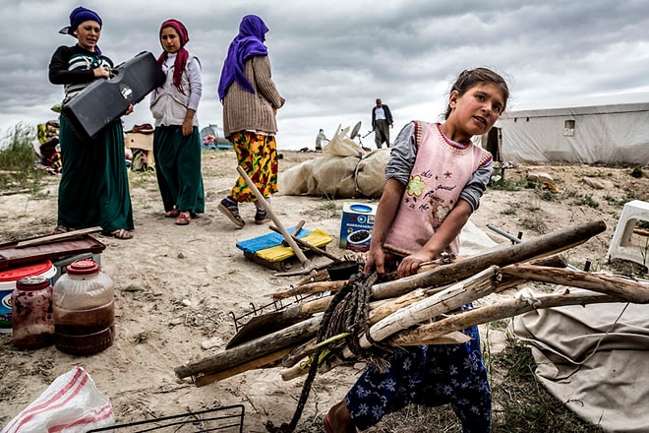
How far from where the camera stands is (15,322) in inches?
99.0

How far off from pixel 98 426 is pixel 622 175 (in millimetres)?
12852

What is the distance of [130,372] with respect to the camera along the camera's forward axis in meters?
2.45

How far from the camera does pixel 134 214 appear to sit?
5664 millimetres

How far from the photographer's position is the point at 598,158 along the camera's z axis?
15688mm

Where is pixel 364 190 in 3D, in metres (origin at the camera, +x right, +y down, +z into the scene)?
(0.58, -0.38, 6.90)

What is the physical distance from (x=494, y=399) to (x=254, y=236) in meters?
2.99

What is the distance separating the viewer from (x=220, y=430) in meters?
2.06

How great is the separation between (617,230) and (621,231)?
0.15 ft

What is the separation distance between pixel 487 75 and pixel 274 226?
296 cm

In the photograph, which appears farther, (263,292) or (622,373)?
(263,292)

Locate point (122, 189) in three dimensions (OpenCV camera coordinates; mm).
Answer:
(-1932, -259, 4504)

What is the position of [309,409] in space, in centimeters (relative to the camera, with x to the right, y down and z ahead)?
(-7, 91, 222)

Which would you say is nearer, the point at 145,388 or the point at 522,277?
the point at 522,277

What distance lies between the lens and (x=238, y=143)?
194 inches

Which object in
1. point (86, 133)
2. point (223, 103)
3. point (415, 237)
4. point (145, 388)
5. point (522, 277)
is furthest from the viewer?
point (223, 103)

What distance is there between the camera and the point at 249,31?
4.84 metres

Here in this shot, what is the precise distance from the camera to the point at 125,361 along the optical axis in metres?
2.53

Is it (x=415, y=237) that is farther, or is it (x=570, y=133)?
(x=570, y=133)

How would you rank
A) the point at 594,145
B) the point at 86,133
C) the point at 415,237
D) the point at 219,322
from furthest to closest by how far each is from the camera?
the point at 594,145, the point at 86,133, the point at 219,322, the point at 415,237

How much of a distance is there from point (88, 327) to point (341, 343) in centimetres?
170

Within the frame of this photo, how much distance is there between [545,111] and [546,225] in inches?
481

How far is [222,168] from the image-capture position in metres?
11.3
